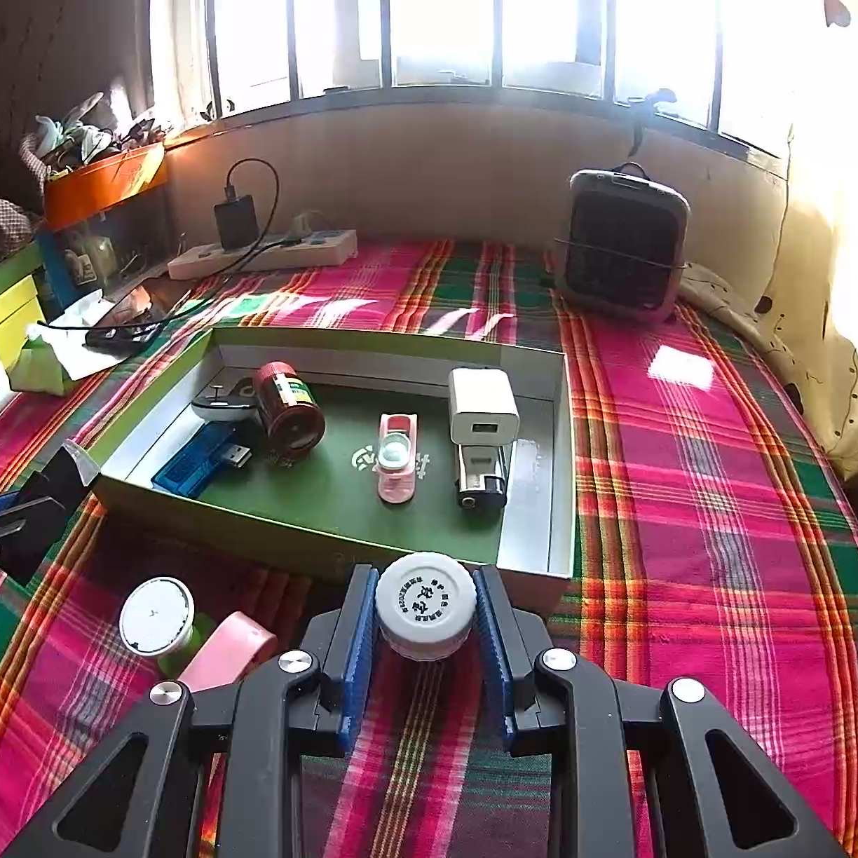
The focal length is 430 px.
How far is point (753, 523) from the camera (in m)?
0.189
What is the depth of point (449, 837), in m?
0.105
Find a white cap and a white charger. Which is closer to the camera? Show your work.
White cap: at (425, 596), depth ≈ 10.9 cm
White charger: at (484, 406), depth ≈ 20.4 cm
Depths: 10.9 < 20.4
Closer: white cap
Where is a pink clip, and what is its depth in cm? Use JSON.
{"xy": [397, 428], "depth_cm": 21.7}
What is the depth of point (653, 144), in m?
0.354
